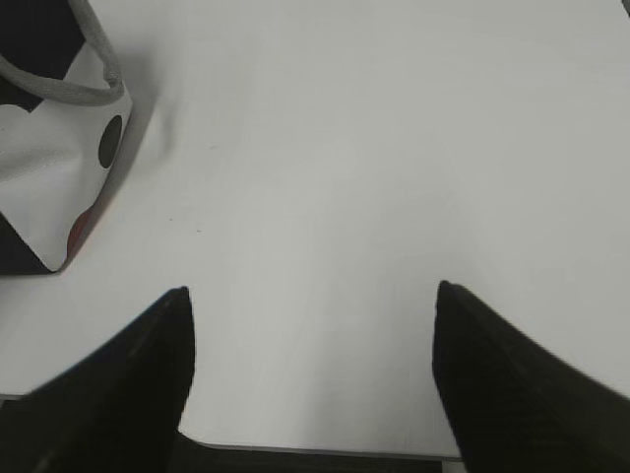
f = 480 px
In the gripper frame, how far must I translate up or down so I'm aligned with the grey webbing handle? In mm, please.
17 millimeters up
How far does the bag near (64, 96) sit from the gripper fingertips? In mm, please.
~304 millimeters
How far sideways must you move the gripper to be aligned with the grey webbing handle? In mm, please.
177 millimeters left
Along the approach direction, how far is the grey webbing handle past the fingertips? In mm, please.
~245 millimeters
